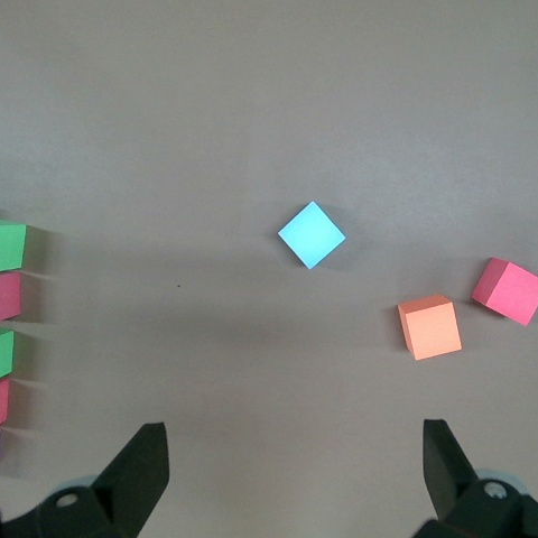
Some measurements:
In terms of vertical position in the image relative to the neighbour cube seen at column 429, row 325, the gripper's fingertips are further down.
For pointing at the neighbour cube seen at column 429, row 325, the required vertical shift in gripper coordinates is down.
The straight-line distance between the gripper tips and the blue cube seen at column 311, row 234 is 37.9 centimetres.
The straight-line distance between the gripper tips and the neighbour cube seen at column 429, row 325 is 40.3 centimetres.
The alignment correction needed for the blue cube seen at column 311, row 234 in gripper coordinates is 0.2 centimetres left and 6.1 centimetres up.
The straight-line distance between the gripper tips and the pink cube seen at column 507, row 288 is 44.6 centimetres.
